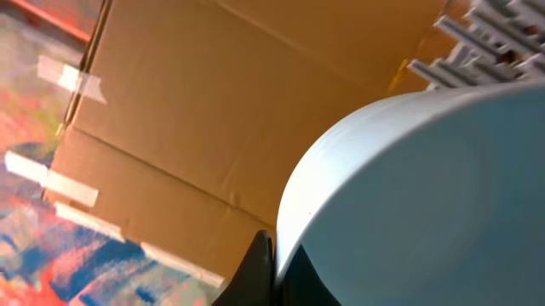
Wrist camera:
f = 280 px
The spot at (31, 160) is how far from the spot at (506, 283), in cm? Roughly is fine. Just about 87cm.
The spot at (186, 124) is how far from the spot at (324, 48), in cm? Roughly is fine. Just about 34cm.
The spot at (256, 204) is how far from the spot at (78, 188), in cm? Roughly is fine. Just about 44cm.
